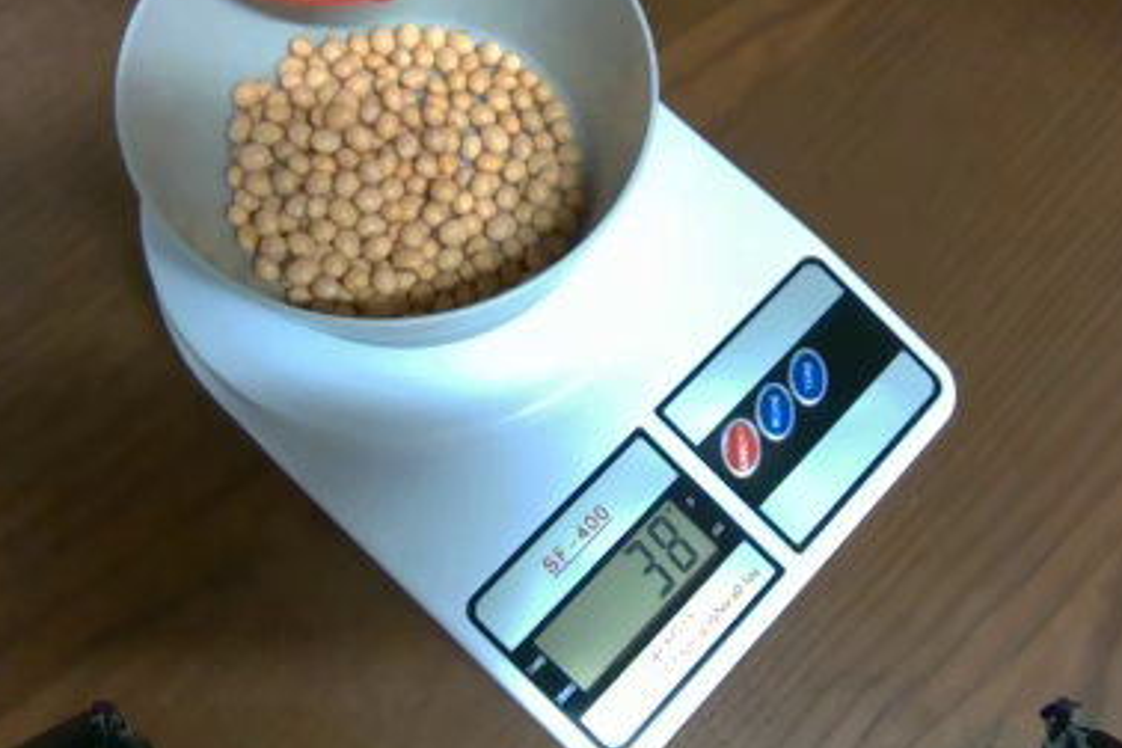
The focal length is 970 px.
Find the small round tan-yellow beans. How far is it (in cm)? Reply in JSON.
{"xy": [399, 170], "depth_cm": 24.8}
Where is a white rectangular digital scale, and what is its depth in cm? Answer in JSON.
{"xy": [532, 455], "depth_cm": 25.5}
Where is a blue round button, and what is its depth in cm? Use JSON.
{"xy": [776, 417], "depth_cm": 26.9}
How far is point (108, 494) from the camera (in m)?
0.267
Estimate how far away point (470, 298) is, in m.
0.244
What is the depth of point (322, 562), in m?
0.266
